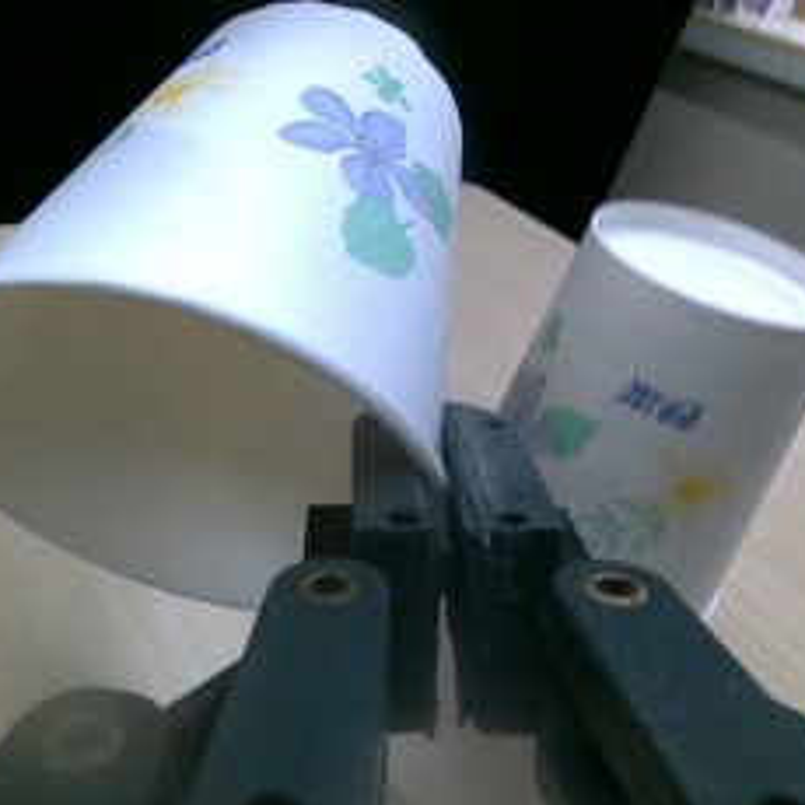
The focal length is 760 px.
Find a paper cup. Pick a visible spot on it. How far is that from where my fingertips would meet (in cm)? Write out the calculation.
Where the fingertips would meet: at (422, 463), depth ~ 11.2 cm
Paper cup: at (694, 323), depth ~ 13.5 cm
Ahead = object depth - fingertip depth = 13.5 - 11.2 = 2.3 cm
Right of the fingertips ~ 5.0 cm
Down from the fingertips ~ -2.3 cm
Straight-line distance = sqrt(ahead**2 + right**2 + down**2) = sqrt(2.3**2 + 5.0**2 + (-2.3)**2) = 6.0 cm
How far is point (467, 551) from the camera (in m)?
0.080
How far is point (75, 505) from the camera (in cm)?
13.9
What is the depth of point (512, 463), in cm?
9.2
